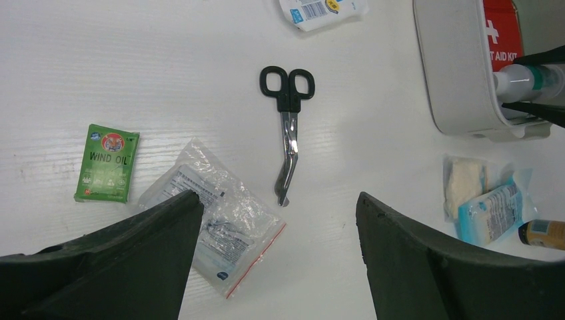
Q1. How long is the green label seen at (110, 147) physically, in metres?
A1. The estimated length of the green label seen at (110, 147) is 0.055 metres.

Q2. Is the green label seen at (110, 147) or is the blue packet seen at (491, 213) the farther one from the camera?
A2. Between the green label seen at (110, 147) and the blue packet seen at (491, 213), the more distant from the lens is the blue packet.

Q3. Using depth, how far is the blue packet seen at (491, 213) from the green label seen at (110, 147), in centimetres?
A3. The segment joining the blue packet seen at (491, 213) and the green label seen at (110, 147) has a length of 48.3 centimetres.

